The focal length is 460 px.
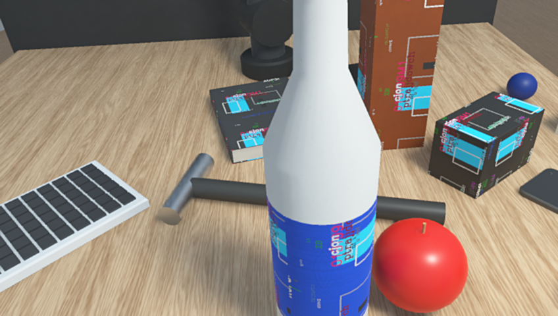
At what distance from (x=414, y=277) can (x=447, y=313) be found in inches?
2.71

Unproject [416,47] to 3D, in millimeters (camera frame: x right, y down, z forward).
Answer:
(163, -131, 541)

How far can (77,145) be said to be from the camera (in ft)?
2.223

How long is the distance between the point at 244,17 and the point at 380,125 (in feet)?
1.129

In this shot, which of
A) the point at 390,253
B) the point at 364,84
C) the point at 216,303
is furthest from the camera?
the point at 364,84

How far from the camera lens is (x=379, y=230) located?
1.616ft

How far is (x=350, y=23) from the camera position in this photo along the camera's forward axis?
1023 mm

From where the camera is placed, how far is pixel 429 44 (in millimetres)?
540

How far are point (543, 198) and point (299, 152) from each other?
37.5 cm

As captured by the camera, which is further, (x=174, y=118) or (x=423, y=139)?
(x=174, y=118)

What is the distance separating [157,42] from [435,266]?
0.860m

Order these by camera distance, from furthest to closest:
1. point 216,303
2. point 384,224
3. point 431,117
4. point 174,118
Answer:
point 174,118
point 431,117
point 384,224
point 216,303

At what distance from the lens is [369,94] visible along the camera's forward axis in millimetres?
579

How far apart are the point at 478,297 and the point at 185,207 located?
0.313m

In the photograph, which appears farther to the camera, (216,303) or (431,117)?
(431,117)

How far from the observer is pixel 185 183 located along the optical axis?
1.766 ft

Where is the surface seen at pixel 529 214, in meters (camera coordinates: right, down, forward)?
(0.273, 0.062, 0.499)

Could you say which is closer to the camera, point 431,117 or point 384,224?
point 384,224

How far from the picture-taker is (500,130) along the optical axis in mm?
503

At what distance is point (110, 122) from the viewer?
2.402 feet

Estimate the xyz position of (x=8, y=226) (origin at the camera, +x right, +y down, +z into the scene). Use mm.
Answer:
(-298, 76, 505)

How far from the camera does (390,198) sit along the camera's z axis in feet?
1.627

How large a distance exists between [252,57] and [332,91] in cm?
60.2
